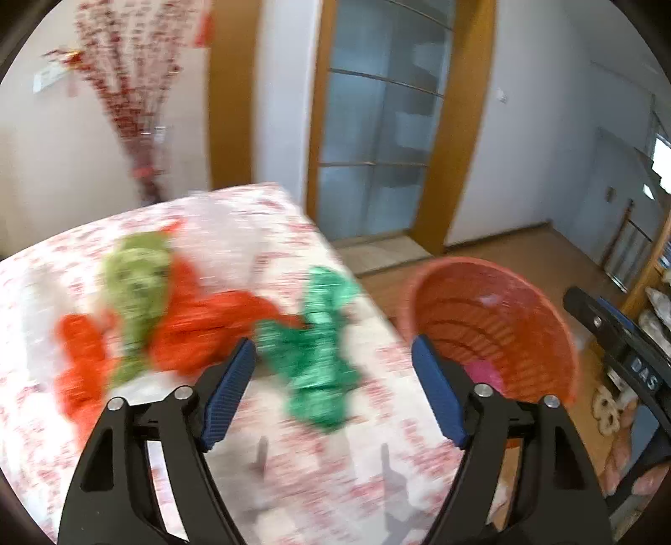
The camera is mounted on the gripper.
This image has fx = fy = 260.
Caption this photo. A gripper hovers by a table strewn with colourful crumpled plastic, with a basket on the floor beyond.
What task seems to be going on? Probably clearing plastic bags off a table
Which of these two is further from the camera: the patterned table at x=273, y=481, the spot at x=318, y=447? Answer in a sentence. Between the spot at x=318, y=447 and the patterned table at x=273, y=481, the one that lies farther from the camera is the spot at x=318, y=447.
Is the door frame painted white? No, it's brown wood
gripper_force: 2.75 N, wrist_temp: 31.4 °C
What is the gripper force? 2.75 N
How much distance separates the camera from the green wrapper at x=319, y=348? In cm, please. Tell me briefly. The depth of the green wrapper at x=319, y=348 is 18.6 cm.
